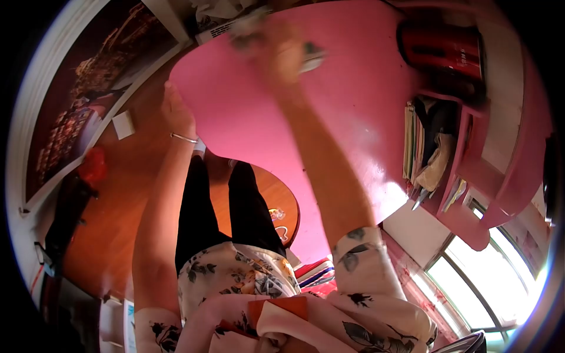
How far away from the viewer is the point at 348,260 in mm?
202

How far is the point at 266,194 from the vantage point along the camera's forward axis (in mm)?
1344

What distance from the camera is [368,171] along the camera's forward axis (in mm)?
491

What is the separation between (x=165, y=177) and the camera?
24.7 cm

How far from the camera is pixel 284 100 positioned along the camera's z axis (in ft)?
0.854

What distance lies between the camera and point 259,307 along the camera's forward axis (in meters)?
0.188

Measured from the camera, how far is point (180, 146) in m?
0.259

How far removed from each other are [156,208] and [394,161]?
25.05 inches

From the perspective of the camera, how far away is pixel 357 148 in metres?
0.433

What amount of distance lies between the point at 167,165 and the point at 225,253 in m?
0.250

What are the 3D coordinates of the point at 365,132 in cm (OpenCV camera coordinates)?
(21.2, -11.8, 41.2)

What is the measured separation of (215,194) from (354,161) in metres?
0.898

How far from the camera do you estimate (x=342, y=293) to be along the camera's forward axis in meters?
0.185

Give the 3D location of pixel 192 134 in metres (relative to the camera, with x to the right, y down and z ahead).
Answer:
(-0.152, -0.076, 0.277)

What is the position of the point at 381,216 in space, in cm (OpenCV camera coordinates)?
(40.3, 15.1, 64.5)
